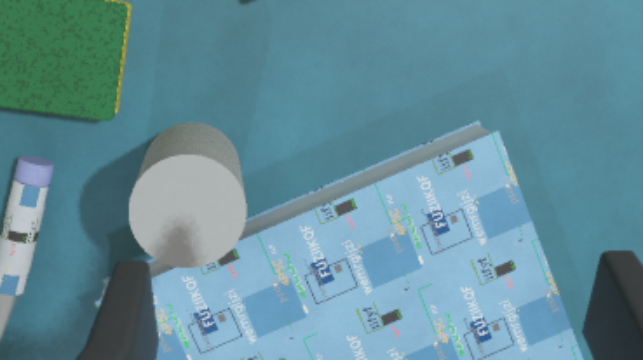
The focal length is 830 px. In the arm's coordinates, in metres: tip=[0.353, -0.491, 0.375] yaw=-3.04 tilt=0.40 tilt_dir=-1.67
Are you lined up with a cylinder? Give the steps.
Cylinder: pixel (189, 197)
Going straight down, the gripper lands at: (268, 92)
Offset right in the image ≈ -0.042 m
Offset up in the image ≈ -0.034 m
Image right, in the arm's axes = (cos(yaw), sin(yaw)) = (cos(-3.04), sin(-3.04)) = (-0.995, -0.101)
Image up, in the arm's axes = (-sin(yaw), cos(yaw)) = (0.101, -0.995)
Move = offset right * image right + offset up * image up = -0.042 * (-0.995, -0.101) + (-0.034) * (0.101, -0.995) = (0.038, 0.038) m
Goal = tip + move = (0.353, -0.491) + (0.038, 0.038) = (0.391, -0.453) m
Distance to move = sqrt(0.038^2 + 0.038^2) = 0.054 m
Lined up (within 0.02 m)? 0.054 >= 0.02, so no
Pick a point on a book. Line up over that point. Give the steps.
Book: pixel (358, 333)
Going straight down, the gripper lands at: (268, 92)
Offset right in the image ≈ 0.042 m
Offset up in the image ≈ -0.124 m
Image right, in the arm's axes = (cos(yaw), sin(yaw)) = (cos(-3.04), sin(-3.04)) = (-0.995, -0.101)
Image up, in the arm's axes = (-sin(yaw), cos(yaw)) = (0.101, -0.995)
Move = offset right * image right + offset up * image up = 0.042 * (-0.995, -0.101) + (-0.124) * (0.101, -0.995) = (-0.054, 0.119) m
Goal = tip + move = (0.353, -0.491) + (-0.054, 0.119) = (0.299, -0.372) m
Distance to move = sqrt((-0.054)^2 + 0.119^2) = 0.131 m
Lined up to begin with (within 0.02 m)? 0.131 >= 0.02, so no
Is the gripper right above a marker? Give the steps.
Marker: pixel (18, 242)
Going straight down, the gripper lands at: (268, 92)
Offset right in the image ≈ -0.131 m
Offset up in the image ≈ -0.070 m
Image right, in the arm's axes = (cos(yaw), sin(yaw)) = (cos(-3.04), sin(-3.04)) = (-0.995, -0.101)
Image up, in the arm's axes = (-sin(yaw), cos(yaw)) = (0.101, -0.995)
Move = offset right * image right + offset up * image up = -0.131 * (-0.995, -0.101) + (-0.070) * (0.101, -0.995) = (0.123, 0.083) m
Goal = tip + move = (0.353, -0.491) + (0.123, 0.083) = (0.476, -0.408) m
Distance to move = sqrt(0.123^2 + 0.083^2) = 0.148 m
Lined up (within 0.02 m)? 0.148 >= 0.02, so no
